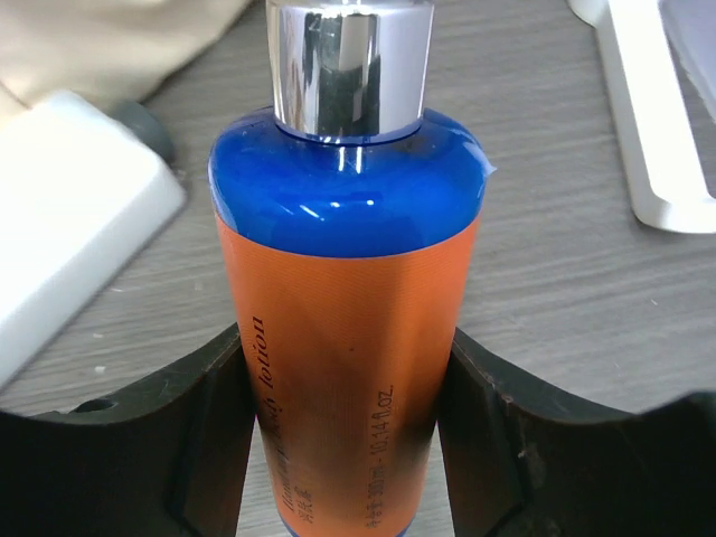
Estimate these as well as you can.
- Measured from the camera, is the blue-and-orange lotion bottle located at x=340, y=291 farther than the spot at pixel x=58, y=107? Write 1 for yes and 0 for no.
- 0
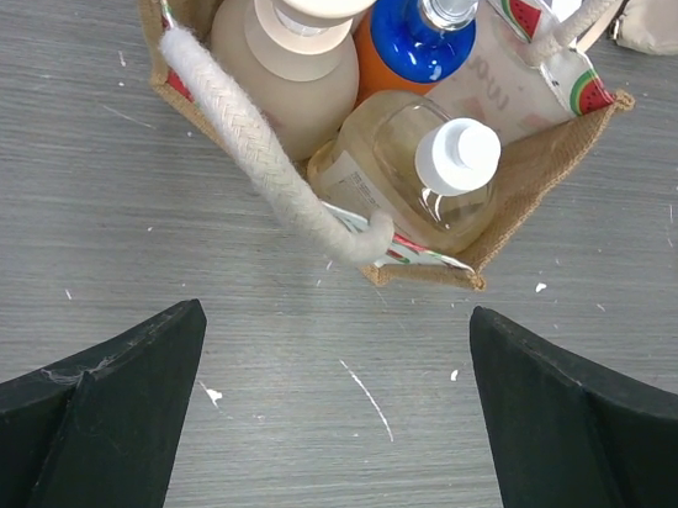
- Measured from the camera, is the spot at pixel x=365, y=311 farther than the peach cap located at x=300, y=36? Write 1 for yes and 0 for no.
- 1
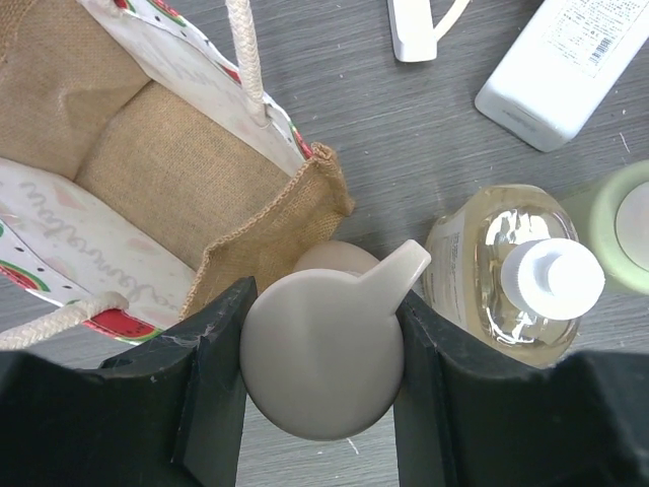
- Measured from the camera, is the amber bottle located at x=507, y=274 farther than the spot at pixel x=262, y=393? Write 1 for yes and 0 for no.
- 1
